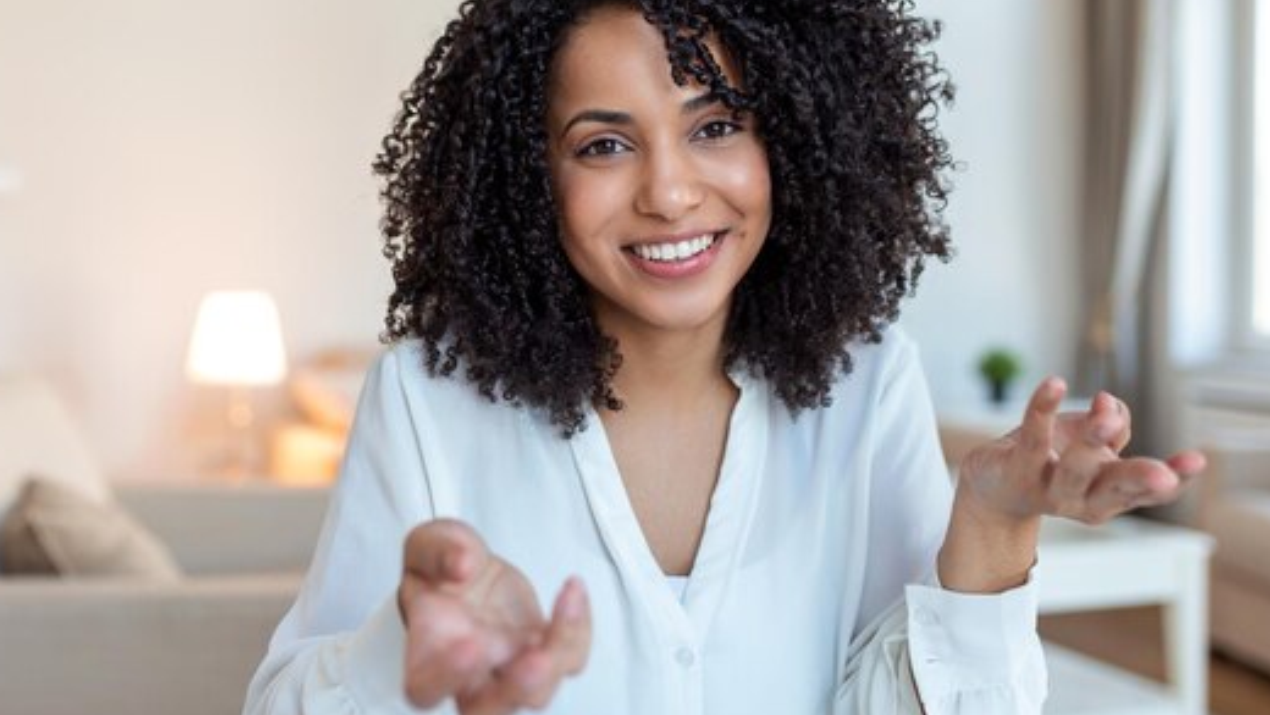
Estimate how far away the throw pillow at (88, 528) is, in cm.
231.1
